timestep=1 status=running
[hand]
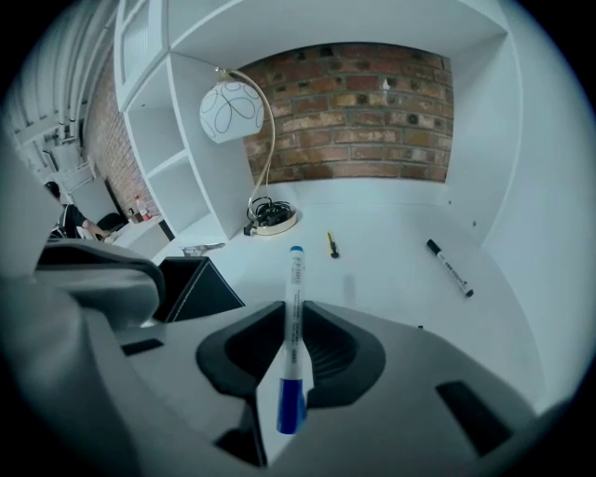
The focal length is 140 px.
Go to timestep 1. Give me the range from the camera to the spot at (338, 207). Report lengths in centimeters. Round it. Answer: The camera is separated from the spot at (338, 207) by 44 cm.
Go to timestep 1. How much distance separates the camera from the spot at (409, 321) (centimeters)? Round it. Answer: In camera coordinates, the spot at (409, 321) has a depth of 14 cm.
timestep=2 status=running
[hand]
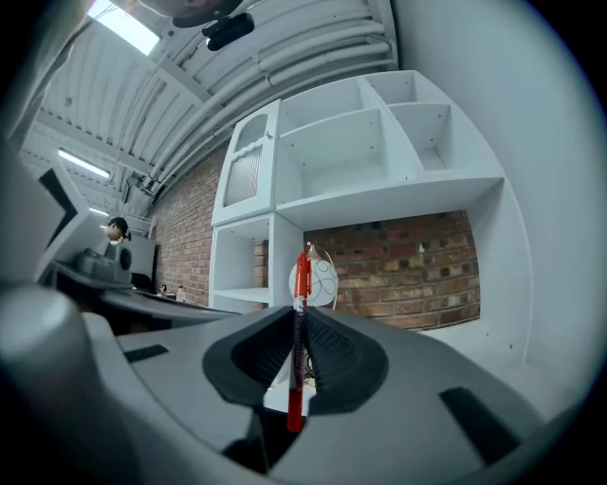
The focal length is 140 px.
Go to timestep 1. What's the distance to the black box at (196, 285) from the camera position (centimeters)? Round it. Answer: The black box at (196, 285) lies at roughly 12 cm from the camera.
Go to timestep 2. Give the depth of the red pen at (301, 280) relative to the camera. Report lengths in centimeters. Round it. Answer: The camera is separated from the red pen at (301, 280) by 13 cm.
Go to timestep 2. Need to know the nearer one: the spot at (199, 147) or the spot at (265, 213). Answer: Of the spot at (199, 147) and the spot at (265, 213), nearest the camera position is the spot at (265, 213).
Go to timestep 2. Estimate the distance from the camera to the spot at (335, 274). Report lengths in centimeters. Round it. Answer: The spot at (335, 274) is at a depth of 35 cm.
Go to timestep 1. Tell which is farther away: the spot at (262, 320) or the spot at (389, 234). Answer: Seen from the camera, of the spot at (262, 320) and the spot at (389, 234) the further one is the spot at (389, 234).
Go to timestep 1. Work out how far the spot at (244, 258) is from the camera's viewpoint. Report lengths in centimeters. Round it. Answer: Looking through the camera, the spot at (244, 258) is about 31 cm away.
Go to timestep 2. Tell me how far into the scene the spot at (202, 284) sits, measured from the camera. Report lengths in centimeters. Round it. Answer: The range from the camera to the spot at (202, 284) is 96 cm.
